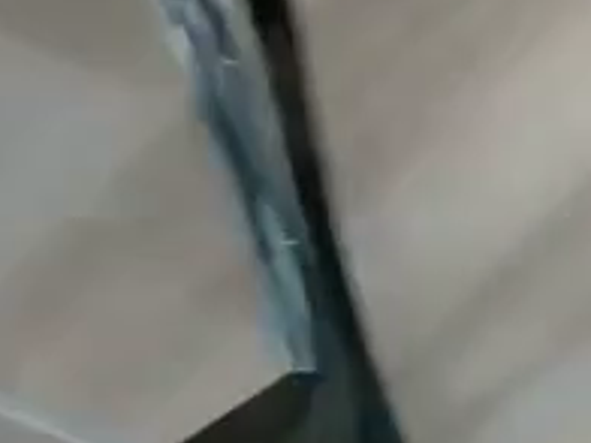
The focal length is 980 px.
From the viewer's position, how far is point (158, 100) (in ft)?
0.413

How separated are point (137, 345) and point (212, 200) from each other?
0.028 m

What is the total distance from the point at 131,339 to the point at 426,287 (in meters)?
0.046

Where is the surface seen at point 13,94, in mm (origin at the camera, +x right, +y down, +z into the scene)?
(-32, -15, 121)

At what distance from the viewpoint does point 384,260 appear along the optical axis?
151 mm

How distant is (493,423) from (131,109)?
0.097 meters

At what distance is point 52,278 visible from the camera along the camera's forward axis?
139 millimetres

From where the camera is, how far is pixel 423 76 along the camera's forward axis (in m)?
0.132

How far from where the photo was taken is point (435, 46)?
0.130 metres

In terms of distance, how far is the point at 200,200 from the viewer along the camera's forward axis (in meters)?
0.136

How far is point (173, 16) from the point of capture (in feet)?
0.392

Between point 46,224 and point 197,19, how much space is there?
0.116ft

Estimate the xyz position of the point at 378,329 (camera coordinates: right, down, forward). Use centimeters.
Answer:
(1.4, 1.8, 16.0)

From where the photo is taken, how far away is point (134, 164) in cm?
13.1

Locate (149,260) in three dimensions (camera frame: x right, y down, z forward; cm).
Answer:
(-2.0, 0.6, 14.1)

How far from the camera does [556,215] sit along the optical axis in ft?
0.505
